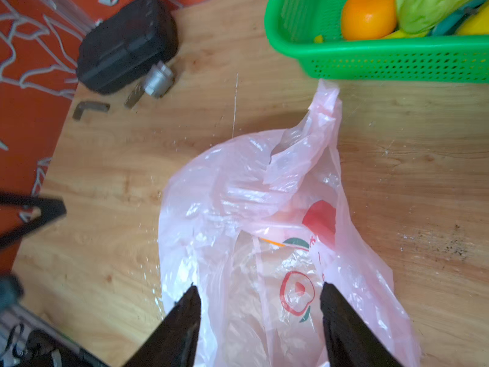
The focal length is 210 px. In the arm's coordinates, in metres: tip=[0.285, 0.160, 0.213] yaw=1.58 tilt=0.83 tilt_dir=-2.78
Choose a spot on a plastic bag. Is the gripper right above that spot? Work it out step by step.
Plastic bag: pixel (296, 242)
Spot straight below the gripper: (315, 268)
Offset right in the image: about -0.016 m
Offset up in the image: about 0.028 m
Image right, in the arm's axes = (cos(yaw), sin(yaw)) = (cos(1.58), sin(1.58)) = (-0.009, 1.000)
Image up, in the arm's axes = (-sin(yaw), cos(yaw)) = (-1.000, -0.009)
Move = offset right * image right + offset up * image up = -0.016 * (-0.009, 1.000) + 0.028 * (-1.000, -0.009) = (-0.028, -0.016) m
New position = tip + move = (0.285, 0.160) + (-0.028, -0.016) = (0.257, 0.144) m
Length of the move = sqrt((-0.028)^2 + (-0.016)^2) = 0.032 m
Lined up (within 0.02 m)? 0.032 >= 0.02, so no
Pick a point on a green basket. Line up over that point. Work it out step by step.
Green basket: pixel (473, 60)
Spot straight below the gripper: (315, 268)
Offset right in the image: about 0.180 m
Offset up in the image: about 0.198 m
Image right, in the arm's axes = (cos(yaw), sin(yaw)) = (cos(1.58), sin(1.58)) = (-0.009, 1.000)
Image up, in the arm's axes = (-sin(yaw), cos(yaw)) = (-1.000, -0.009)
Move = offset right * image right + offset up * image up = 0.180 * (-0.009, 1.000) + 0.198 * (-1.000, -0.009) = (-0.200, 0.178) m
New position = tip + move = (0.285, 0.160) + (-0.200, 0.178) = (0.085, 0.338) m
Length of the move = sqrt((-0.200)^2 + 0.178^2) = 0.268 m
Lined up before the move (within 0.02 m)? 0.268 >= 0.02, so no
